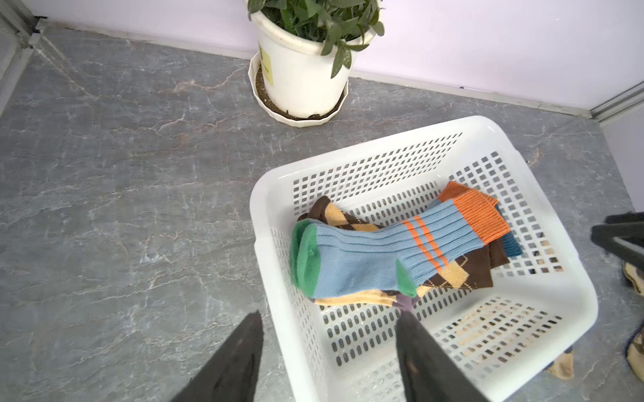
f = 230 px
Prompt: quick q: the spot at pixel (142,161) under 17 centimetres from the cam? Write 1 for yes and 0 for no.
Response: 0

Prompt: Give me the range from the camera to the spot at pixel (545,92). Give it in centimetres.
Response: Roughly 51.4 centimetres.

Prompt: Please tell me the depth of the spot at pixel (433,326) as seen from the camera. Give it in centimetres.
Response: That's 32.2 centimetres.

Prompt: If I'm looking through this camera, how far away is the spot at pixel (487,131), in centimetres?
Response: It's roughly 31.5 centimetres from the lens.

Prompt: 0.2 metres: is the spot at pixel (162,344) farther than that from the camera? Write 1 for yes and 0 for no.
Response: 1

